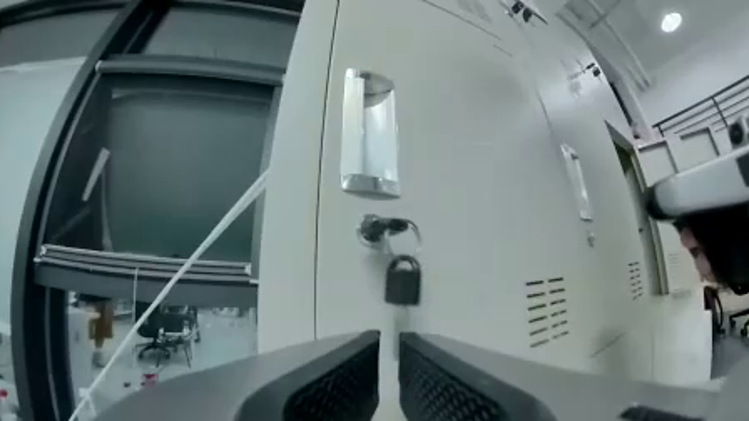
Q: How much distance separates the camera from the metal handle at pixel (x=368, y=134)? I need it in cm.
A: About 17.7cm from the camera.
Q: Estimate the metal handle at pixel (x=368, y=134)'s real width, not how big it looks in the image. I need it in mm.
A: The metal handle at pixel (x=368, y=134): about 42mm.
